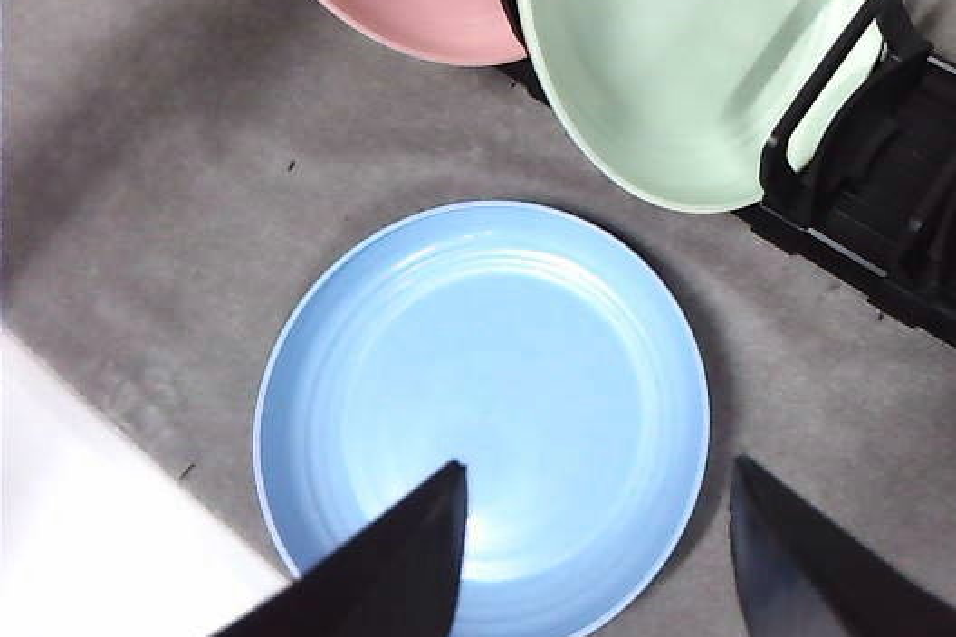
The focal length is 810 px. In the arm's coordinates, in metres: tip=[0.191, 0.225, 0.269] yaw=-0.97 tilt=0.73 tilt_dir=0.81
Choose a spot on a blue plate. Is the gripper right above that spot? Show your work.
Blue plate: pixel (480, 422)
Spot straight below the gripper: (691, 546)
Offset right in the picture ~ -0.094 m
Offset up in the picture ~ 0.052 m
Picture right, in the arm's axes = (cos(yaw), sin(yaw)) = (cos(-0.97), sin(-0.97)) = (0.565, -0.825)
Picture up, in the arm's axes = (-sin(yaw), cos(yaw)) = (0.825, 0.565)
Move = offset right * picture right + offset up * picture up = -0.094 * (0.565, -0.825) + 0.052 * (0.825, 0.565) = (-0.010, 0.107) m
Target = tip + move = (0.191, 0.225) + (-0.010, 0.107) = (0.181, 0.332) m
Distance to move = sqrt((-0.010)**2 + 0.107**2) = 0.107 m
Lined up (within 0.02 m)? 0.107 >= 0.02, so no
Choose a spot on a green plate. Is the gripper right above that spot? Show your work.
Green plate: pixel (707, 6)
Spot straight below the gripper: (691, 546)
Offset right in the picture ~ 0.017 m
Offset up in the picture ~ 0.223 m
Picture right, in the arm's axes = (cos(yaw), sin(yaw)) = (cos(-0.97), sin(-0.97)) = (0.565, -0.825)
Picture up, in the arm's axes = (-sin(yaw), cos(yaw)) = (0.825, 0.565)
Move = offset right * picture right + offset up * picture up = 0.017 * (0.565, -0.825) + 0.223 * (0.825, 0.565) = (0.194, 0.112) m
Target = tip + move = (0.191, 0.225) + (0.194, 0.112) = (0.385, 0.337) m
Distance to move = sqrt(0.194**2 + 0.112**2) = 0.224 m
Lined up (within 0.02 m)? 0.224 >= 0.02, so no
